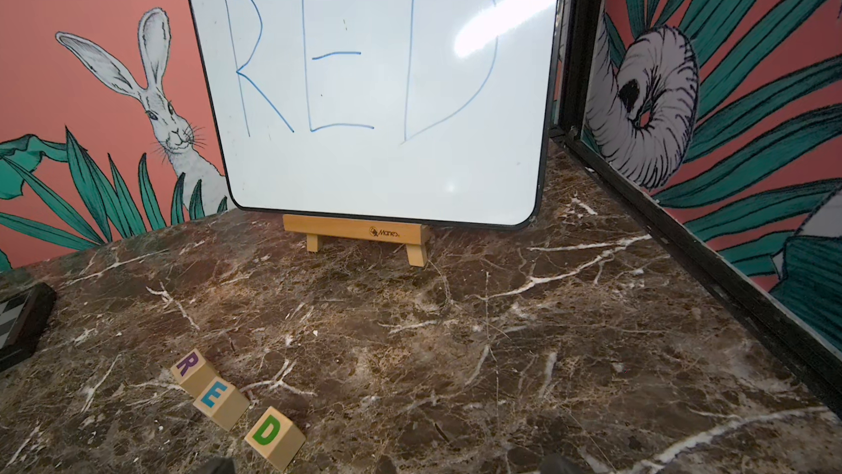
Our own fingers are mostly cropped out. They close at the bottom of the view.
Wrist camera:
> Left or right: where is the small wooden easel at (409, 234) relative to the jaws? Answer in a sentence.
With respect to the fingers, the small wooden easel at (409, 234) is located on the right.
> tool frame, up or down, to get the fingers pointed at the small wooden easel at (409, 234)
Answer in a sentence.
For pointing at the small wooden easel at (409, 234), the required vertical shift in the end effector's frame is down.
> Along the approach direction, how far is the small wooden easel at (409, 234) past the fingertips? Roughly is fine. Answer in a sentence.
The forward distance from the fingertips along the approach axis to the small wooden easel at (409, 234) is 28 centimeters.
